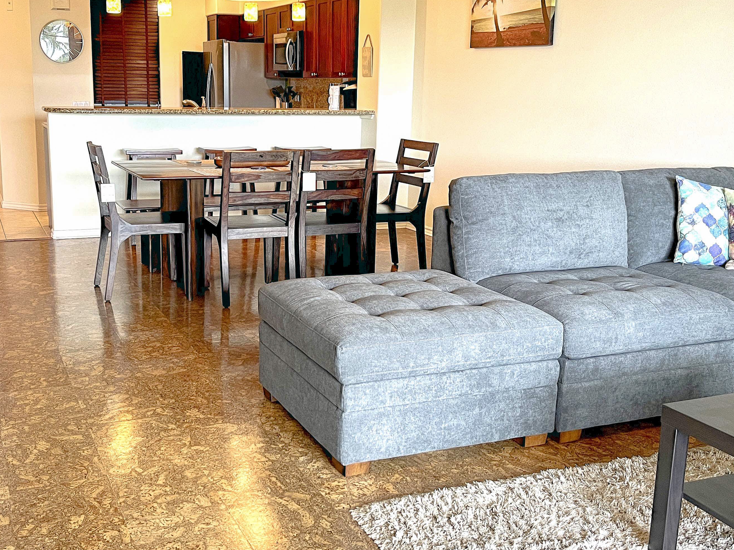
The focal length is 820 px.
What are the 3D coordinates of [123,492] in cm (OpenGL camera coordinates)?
(-73, -65, -242)

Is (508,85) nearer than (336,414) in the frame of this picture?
No

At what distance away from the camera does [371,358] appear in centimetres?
247

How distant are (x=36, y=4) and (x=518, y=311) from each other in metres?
6.33

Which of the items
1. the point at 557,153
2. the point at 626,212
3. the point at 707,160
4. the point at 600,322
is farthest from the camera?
the point at 557,153

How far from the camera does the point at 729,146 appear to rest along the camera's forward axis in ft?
14.4

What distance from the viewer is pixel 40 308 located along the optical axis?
4.34 meters

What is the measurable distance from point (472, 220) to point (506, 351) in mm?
844

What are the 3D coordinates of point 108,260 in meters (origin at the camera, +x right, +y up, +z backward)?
(-1.68, 0.09, -5.22)

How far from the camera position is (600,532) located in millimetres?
2316

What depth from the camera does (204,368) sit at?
11.6 feet

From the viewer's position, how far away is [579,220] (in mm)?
3570

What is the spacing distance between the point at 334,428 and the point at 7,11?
6.62 meters

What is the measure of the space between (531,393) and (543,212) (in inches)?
38.8

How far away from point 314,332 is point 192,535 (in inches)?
28.8

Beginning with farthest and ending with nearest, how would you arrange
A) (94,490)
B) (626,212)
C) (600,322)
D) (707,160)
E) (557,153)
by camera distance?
(557,153), (707,160), (626,212), (600,322), (94,490)

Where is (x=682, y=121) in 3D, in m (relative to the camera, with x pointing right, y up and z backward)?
(1.73, 0.85, -4.64)

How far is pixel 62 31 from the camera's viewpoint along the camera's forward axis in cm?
746

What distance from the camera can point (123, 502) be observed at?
2.36 meters

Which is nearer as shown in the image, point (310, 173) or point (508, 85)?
point (310, 173)

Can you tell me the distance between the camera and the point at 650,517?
7.75 feet

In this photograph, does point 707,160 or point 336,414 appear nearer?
point 336,414

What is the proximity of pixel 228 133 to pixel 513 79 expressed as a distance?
95.9 inches
